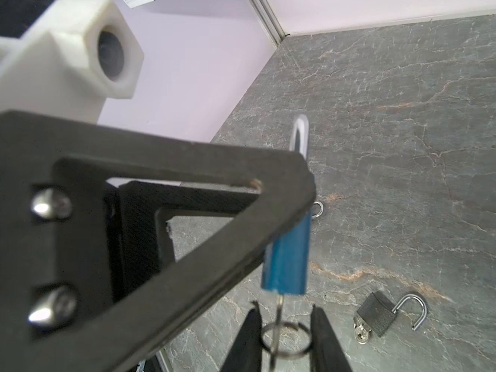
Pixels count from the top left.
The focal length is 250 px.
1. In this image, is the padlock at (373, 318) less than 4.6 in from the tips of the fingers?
no
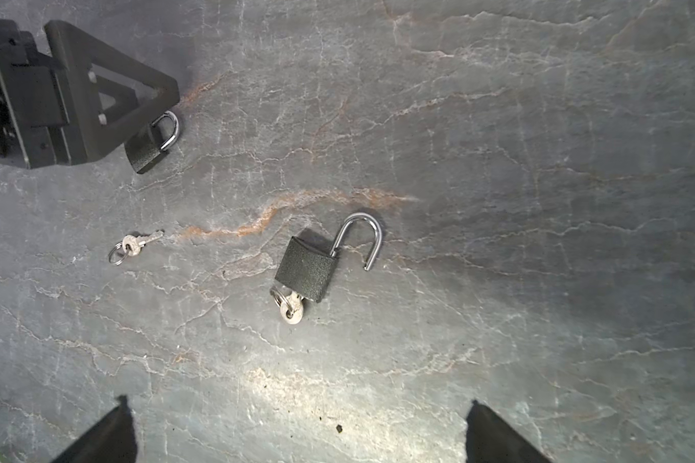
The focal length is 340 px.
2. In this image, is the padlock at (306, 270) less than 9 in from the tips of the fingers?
yes
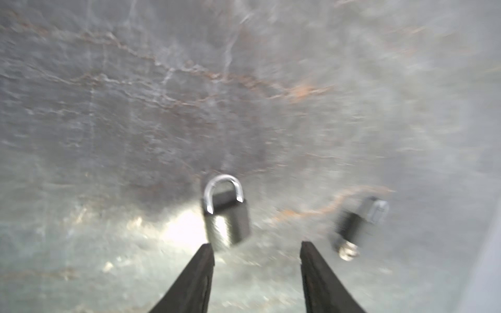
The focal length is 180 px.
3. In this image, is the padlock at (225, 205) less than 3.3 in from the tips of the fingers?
yes
